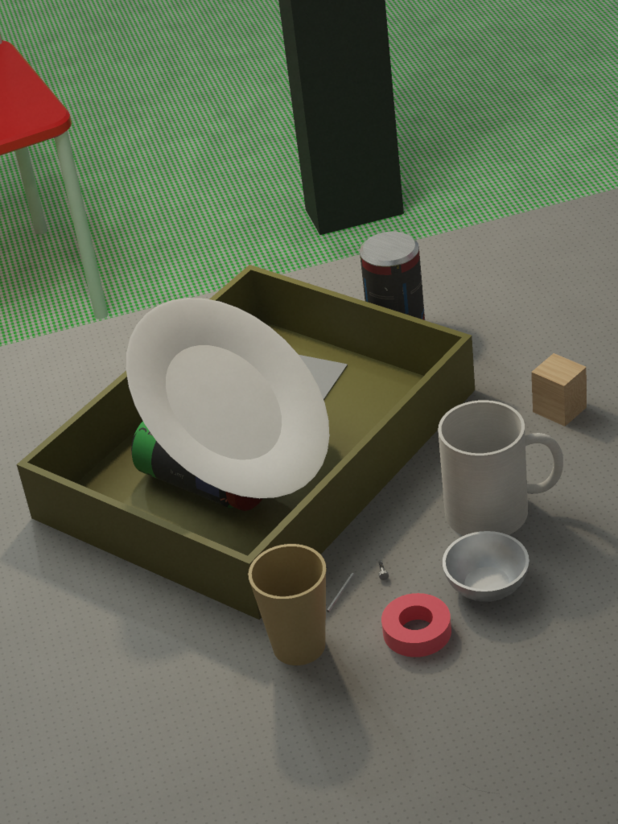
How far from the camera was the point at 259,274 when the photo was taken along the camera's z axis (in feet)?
6.652

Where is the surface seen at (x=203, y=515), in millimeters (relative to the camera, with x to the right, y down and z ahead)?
(-108, 107, 1819)

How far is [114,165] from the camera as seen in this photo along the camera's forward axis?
4082mm

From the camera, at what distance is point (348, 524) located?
178.6 cm

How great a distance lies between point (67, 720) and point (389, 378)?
562 millimetres

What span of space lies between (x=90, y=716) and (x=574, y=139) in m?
2.615

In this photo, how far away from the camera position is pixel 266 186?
393.8 centimetres

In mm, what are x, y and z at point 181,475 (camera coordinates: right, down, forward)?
(-131, 66, 1809)

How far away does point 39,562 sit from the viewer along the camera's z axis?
1.794 m

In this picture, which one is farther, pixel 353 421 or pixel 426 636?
pixel 353 421

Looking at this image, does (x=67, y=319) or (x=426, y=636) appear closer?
(x=426, y=636)

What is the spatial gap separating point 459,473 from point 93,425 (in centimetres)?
41.4

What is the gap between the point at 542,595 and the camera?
5.518ft

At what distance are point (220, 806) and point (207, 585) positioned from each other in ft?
0.848

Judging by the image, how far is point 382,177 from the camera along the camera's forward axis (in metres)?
3.713

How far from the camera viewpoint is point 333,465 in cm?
185.8

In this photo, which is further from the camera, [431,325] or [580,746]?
[431,325]
